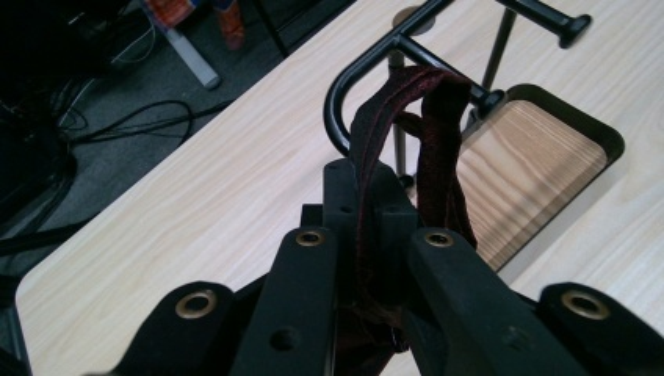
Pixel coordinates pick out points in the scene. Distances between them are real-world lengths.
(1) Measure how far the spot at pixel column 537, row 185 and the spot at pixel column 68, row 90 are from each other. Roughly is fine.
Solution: 188 centimetres
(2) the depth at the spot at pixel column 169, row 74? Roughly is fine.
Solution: 144 centimetres
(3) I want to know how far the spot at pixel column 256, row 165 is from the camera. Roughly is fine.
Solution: 37 centimetres
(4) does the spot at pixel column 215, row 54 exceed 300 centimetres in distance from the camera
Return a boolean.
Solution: false
